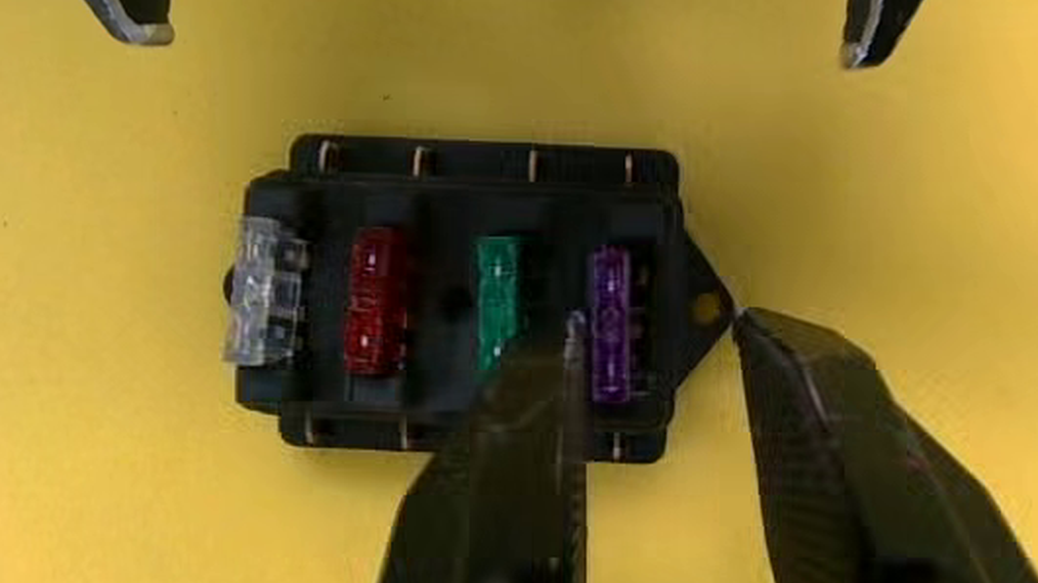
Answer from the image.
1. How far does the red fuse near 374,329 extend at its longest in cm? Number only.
2
